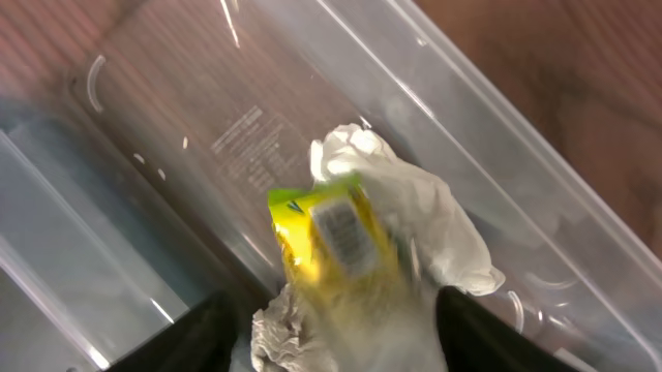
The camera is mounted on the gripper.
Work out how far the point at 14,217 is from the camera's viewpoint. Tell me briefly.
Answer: 188 mm from the camera.
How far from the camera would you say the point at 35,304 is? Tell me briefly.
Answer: The camera is 186 mm from the point at 35,304.
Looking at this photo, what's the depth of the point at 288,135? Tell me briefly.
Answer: Depth: 193 mm.
